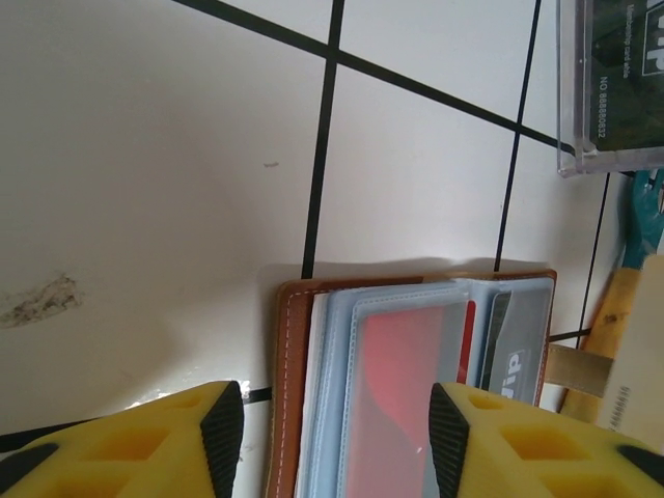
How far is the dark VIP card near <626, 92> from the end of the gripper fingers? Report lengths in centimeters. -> 19.3
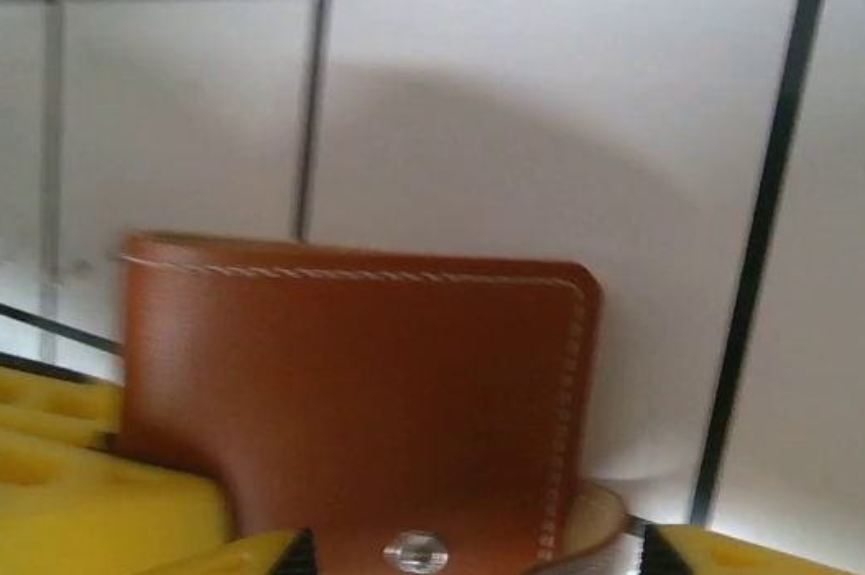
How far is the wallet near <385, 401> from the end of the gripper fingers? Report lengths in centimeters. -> 2.8
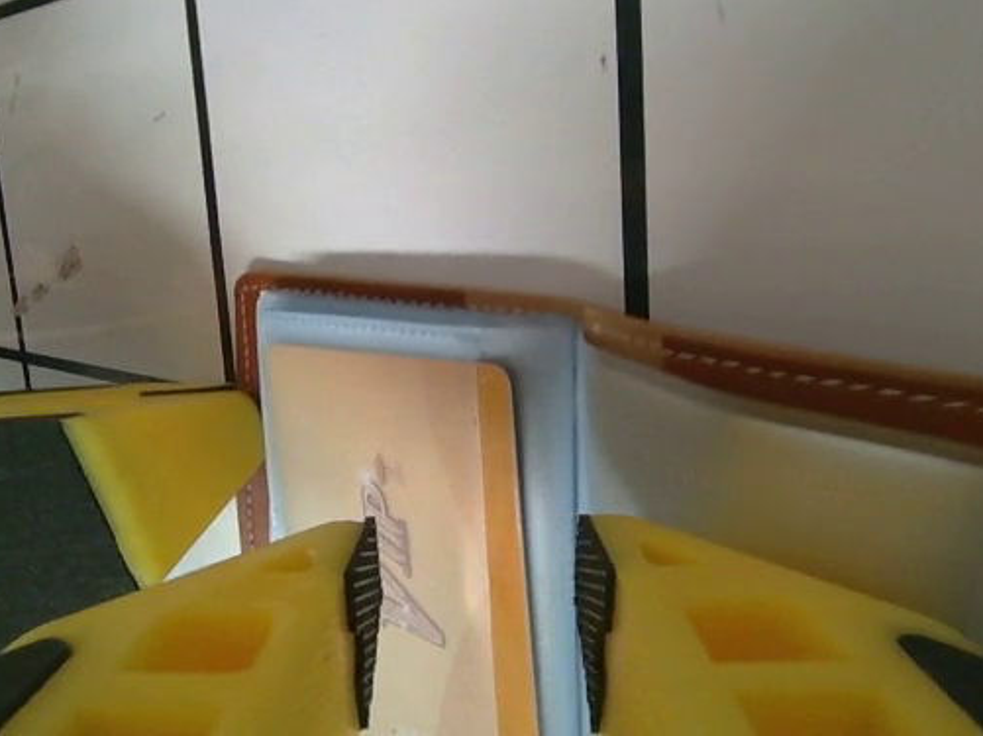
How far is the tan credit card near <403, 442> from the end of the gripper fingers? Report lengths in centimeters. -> 3.9
